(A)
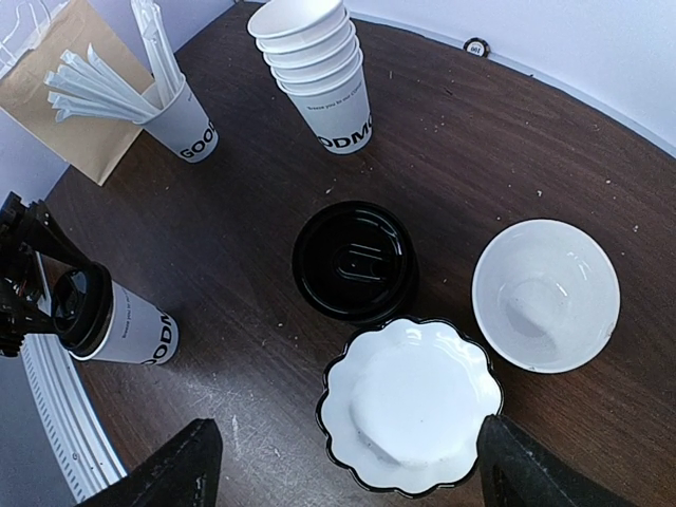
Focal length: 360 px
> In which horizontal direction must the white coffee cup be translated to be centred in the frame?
right
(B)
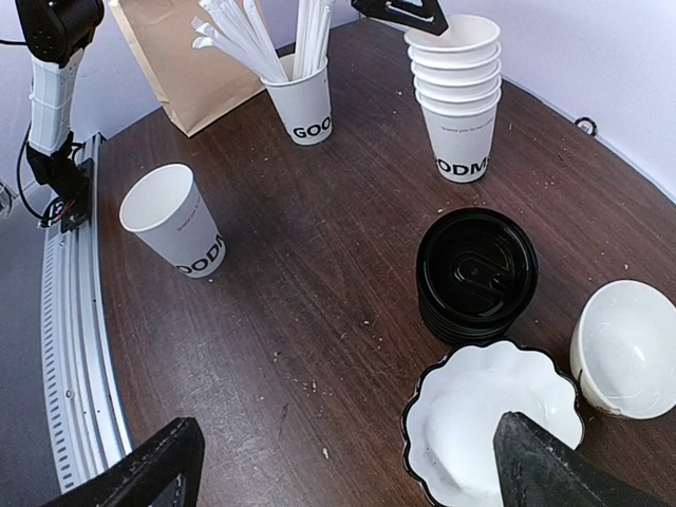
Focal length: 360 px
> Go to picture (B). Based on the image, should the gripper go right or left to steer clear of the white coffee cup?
right
